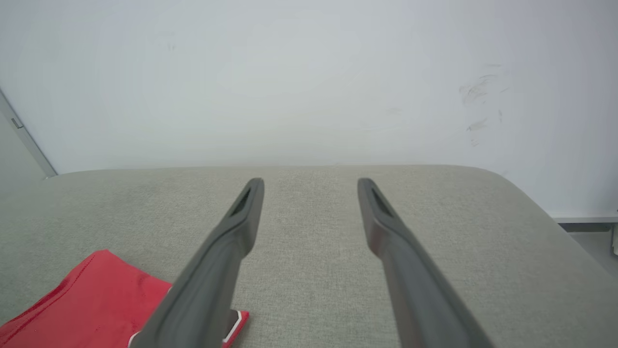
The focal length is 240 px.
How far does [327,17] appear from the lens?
0.520m

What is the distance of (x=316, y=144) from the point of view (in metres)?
0.671

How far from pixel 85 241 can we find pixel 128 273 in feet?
0.442

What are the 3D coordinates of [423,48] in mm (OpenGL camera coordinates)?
(261, 279, -527)

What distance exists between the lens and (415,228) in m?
0.323

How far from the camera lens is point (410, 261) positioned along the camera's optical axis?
0.068m

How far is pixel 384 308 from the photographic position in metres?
0.235

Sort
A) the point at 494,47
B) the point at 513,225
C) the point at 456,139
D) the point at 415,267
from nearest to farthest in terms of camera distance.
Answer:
the point at 415,267 → the point at 513,225 → the point at 494,47 → the point at 456,139

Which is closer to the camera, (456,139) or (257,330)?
(257,330)

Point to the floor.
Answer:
(591, 241)

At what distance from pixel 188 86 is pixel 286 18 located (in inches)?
12.35

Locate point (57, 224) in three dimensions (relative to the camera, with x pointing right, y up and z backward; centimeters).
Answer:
(-42.7, -9.0, -38.2)

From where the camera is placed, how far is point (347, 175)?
0.463 metres

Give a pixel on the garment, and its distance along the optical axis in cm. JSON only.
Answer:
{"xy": [91, 299], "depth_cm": 24.7}

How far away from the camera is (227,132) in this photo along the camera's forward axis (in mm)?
683

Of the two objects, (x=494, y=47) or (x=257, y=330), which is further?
(x=494, y=47)

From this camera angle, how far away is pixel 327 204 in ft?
1.246

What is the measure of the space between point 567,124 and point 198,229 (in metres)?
0.872

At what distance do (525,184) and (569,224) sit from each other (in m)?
0.231
